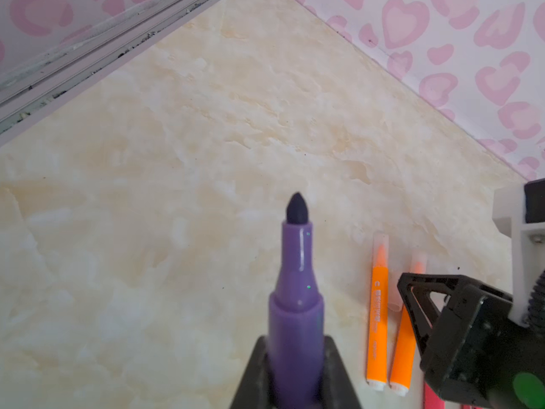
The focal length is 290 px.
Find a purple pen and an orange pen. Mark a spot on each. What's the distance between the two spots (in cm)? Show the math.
Purple pen: at (296, 301), depth ≈ 7.0 cm
Orange pen: at (378, 301), depth ≈ 26.7 cm
Difference in the image plane ≈ 10.7 cm
Depth difference = 26.7 − 7.0 = 19.7 cm
Total distance = √(difference in the image plane² + depth difference²) = √(10.7² + 19.7²) = 22.4 cm
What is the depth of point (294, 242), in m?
0.07
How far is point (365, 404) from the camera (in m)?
0.23
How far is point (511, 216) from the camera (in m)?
0.19
